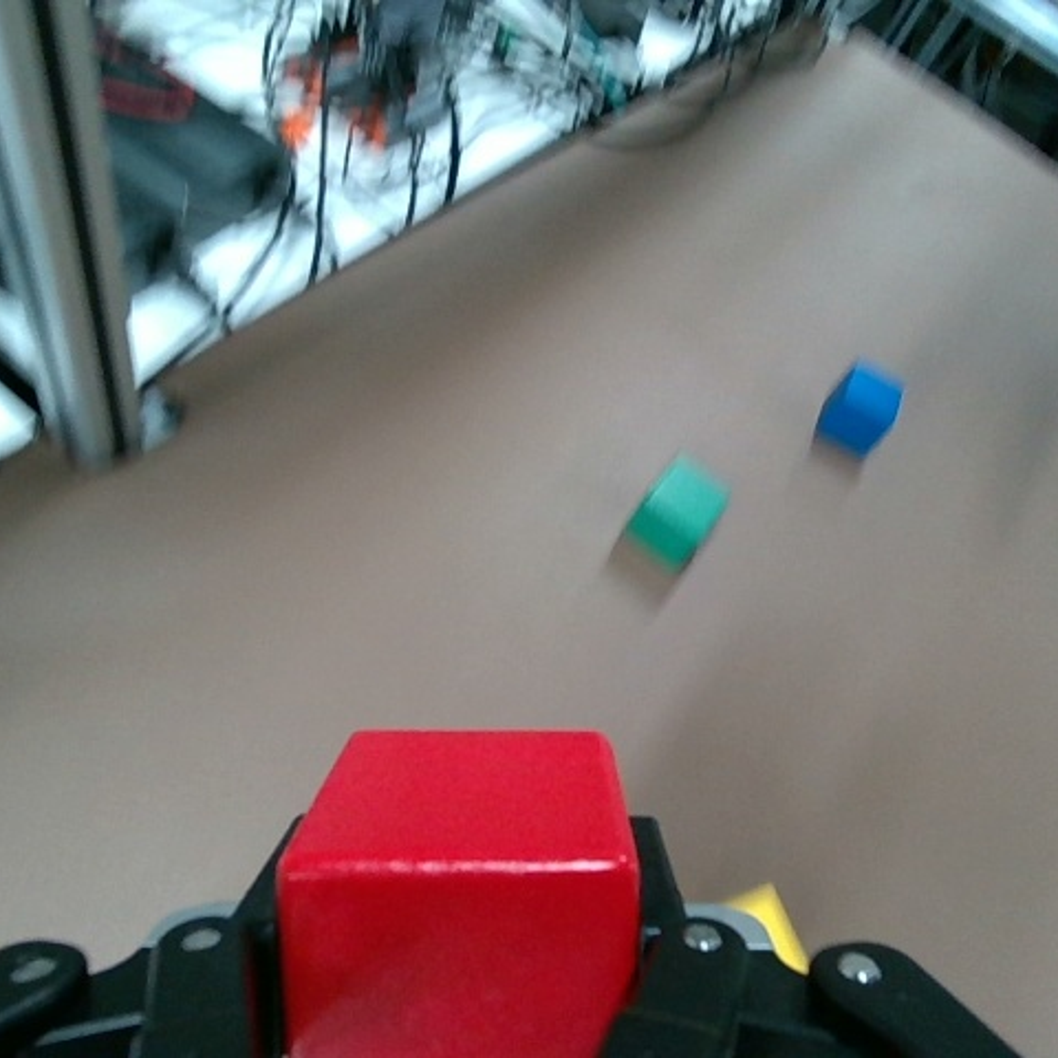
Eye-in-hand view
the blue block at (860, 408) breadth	54 millimeters
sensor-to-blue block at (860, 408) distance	720 millimeters
